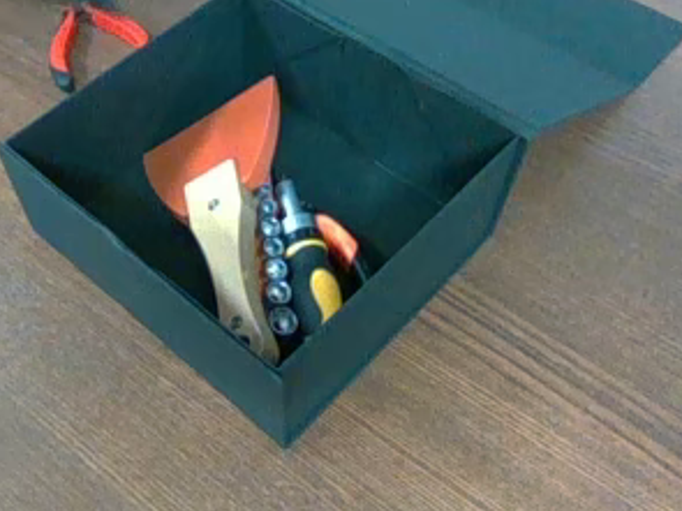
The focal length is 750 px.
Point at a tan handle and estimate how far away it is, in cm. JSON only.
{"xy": [223, 211], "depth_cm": 40.7}
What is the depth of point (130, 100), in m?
0.431
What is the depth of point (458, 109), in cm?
39.1
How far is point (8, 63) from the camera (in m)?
0.537
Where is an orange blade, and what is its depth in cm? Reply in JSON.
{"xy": [236, 130], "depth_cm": 43.4}
